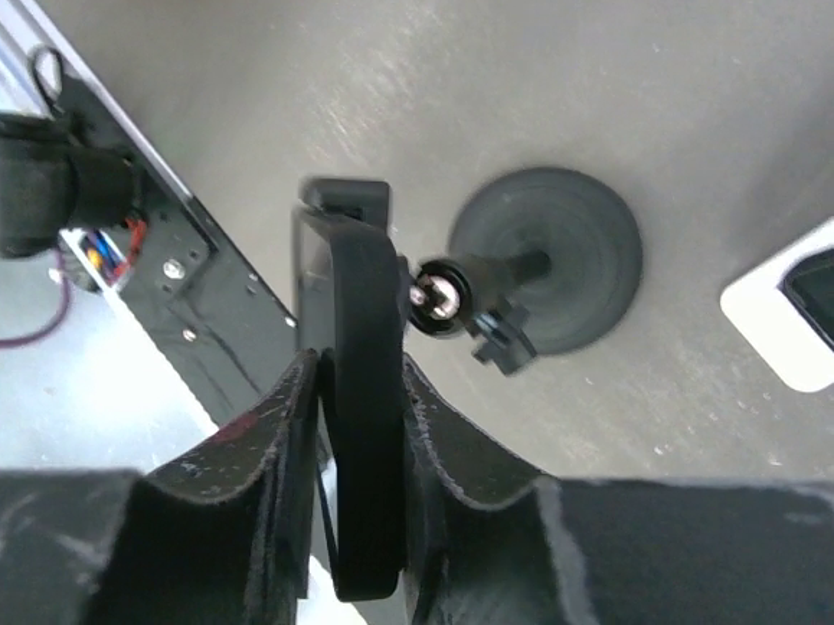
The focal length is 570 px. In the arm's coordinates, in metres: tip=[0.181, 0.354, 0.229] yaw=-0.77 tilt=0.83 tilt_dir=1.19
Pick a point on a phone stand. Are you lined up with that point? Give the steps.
Phone stand: at (768, 311)
Spot straight below the gripper: (498, 276)
Offset right in the image: about 0.143 m
Offset up in the image: about -0.011 m
Image right, in the arm's axes = (cos(yaw), sin(yaw)) = (cos(-0.77), sin(-0.77)) = (0.718, -0.696)
Image up, in the arm's axes = (-sin(yaw), cos(yaw)) = (0.696, 0.718)
Move = offset right * image right + offset up * image up = 0.143 * (0.718, -0.696) + (-0.011) * (0.696, 0.718) = (0.095, -0.107) m
Target = tip + move = (0.181, 0.354) + (0.095, -0.107) = (0.276, 0.247) m
Length of the move = sqrt(0.095^2 + (-0.107)^2) = 0.143 m
Lined up (within 0.02 m)? 0.143 >= 0.02, so no
